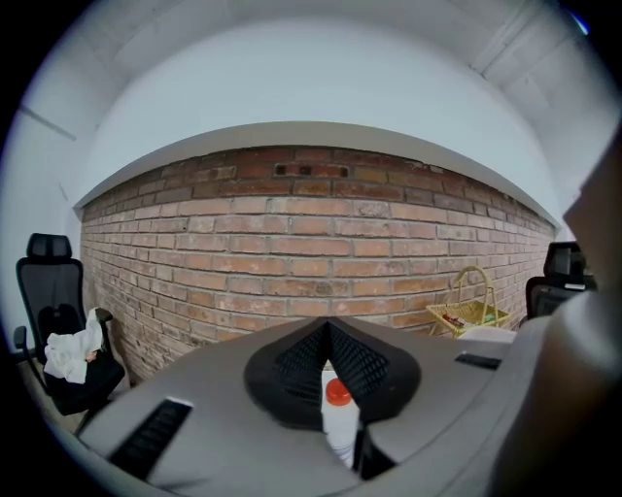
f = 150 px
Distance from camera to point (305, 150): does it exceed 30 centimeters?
Yes
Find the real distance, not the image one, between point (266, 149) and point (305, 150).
Roughly 12.8 centimeters
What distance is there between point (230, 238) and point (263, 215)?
Roughly 12.1 centimeters
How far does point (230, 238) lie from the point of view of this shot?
Roughly 39.3 centimeters
